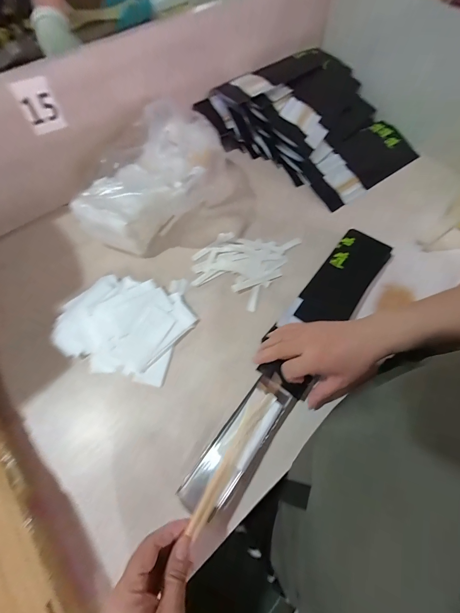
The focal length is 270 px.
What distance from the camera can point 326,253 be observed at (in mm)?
478

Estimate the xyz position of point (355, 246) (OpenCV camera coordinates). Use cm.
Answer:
(22.1, -10.6, 47.2)

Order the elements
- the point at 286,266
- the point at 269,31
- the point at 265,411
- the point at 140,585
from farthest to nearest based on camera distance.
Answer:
the point at 269,31 > the point at 286,266 > the point at 265,411 > the point at 140,585

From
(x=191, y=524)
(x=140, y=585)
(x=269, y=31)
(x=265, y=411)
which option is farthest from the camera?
(x=269, y=31)

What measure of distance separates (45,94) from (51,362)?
1.323ft

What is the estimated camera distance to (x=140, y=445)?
359mm

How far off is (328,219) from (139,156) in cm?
38.0

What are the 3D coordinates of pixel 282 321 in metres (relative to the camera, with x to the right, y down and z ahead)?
(0.083, 0.024, 0.423)

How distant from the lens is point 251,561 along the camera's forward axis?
0.77 metres

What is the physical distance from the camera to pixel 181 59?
0.87 metres

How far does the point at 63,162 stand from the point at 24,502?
50.7 centimetres

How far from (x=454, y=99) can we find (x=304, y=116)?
1.312 feet

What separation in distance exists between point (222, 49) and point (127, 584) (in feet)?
3.68

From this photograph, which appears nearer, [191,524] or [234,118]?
[191,524]

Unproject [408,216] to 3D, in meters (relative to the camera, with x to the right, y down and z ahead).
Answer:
(0.345, -0.175, 0.521)

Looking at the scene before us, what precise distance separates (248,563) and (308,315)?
31.02 inches

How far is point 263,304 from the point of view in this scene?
1.502ft

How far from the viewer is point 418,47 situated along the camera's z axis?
0.52m

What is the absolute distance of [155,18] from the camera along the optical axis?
826 mm

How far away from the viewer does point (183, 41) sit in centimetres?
81.5

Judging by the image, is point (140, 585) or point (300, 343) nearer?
point (140, 585)

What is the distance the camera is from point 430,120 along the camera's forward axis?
0.73 m

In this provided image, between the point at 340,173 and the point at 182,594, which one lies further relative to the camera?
the point at 340,173
